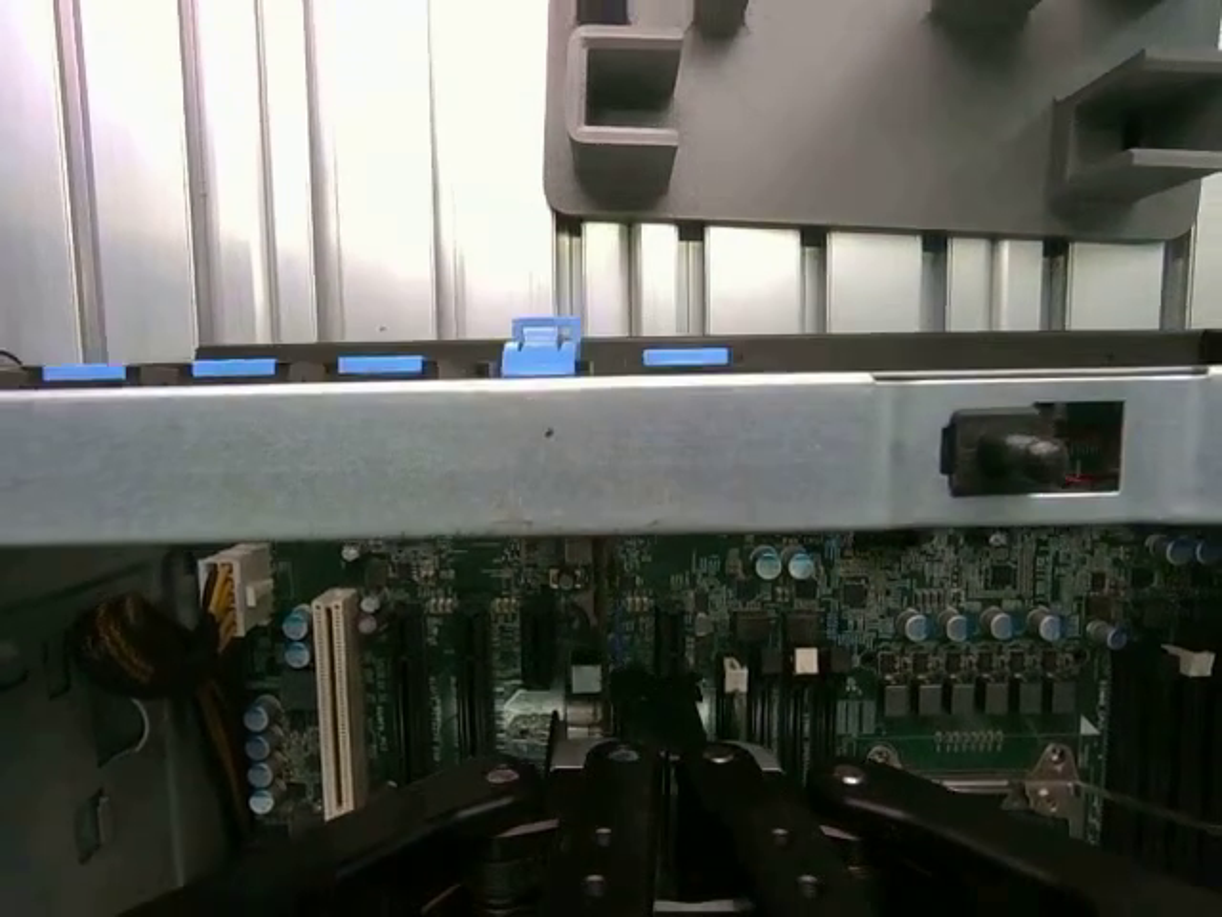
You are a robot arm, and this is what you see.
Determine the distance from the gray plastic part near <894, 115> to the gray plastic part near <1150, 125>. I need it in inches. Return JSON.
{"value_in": 2.9}

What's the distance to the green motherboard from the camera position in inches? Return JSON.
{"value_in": 9.2}

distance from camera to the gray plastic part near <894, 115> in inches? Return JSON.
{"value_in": 9.2}

